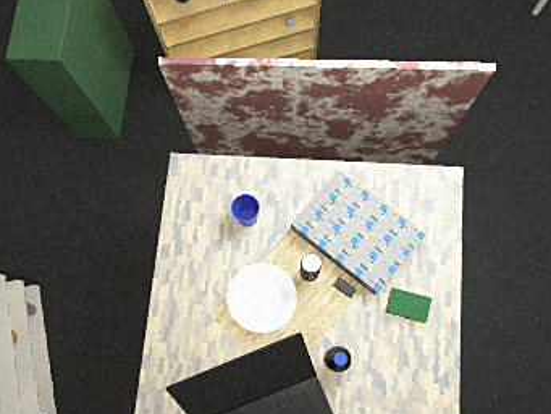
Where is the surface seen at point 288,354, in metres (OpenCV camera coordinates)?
(0.031, 0.357, 1.214)

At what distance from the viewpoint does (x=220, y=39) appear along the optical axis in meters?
2.140

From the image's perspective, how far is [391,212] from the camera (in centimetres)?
140.1

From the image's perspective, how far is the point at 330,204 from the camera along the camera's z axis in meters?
1.413

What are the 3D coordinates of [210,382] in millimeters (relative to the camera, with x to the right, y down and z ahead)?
(-154, 421, 1184)

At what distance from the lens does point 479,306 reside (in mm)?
2071

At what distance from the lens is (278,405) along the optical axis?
4.264ft

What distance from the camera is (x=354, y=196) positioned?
4.651 ft

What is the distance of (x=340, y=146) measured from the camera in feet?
6.022

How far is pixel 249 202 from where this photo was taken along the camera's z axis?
143.0 cm

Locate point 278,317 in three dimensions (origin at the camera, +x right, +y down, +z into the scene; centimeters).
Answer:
(0.8, 30.0, 136.9)

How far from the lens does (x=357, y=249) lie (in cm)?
137.3

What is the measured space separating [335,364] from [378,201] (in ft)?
1.493

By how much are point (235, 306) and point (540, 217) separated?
1420mm
